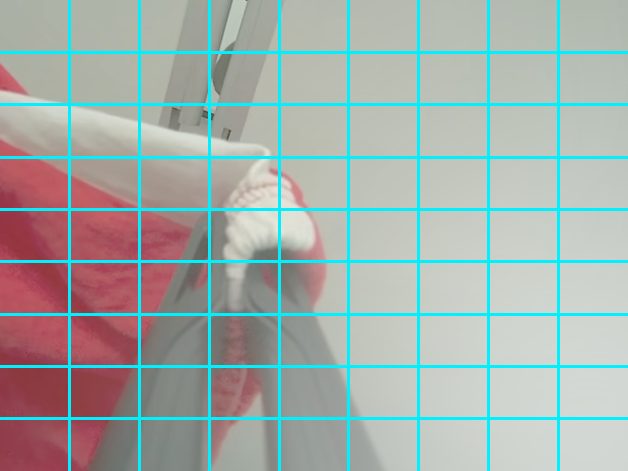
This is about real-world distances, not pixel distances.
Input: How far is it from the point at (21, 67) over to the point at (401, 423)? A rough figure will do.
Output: 21 in.
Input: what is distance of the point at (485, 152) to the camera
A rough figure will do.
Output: 18 in.
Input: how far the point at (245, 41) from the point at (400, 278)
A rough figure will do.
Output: 10 in.
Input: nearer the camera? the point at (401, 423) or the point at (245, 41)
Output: The point at (245, 41).
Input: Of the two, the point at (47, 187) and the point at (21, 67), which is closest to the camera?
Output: The point at (47, 187).
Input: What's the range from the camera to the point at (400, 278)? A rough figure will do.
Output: 19 in.
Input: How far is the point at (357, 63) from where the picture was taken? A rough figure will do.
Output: 17 in.
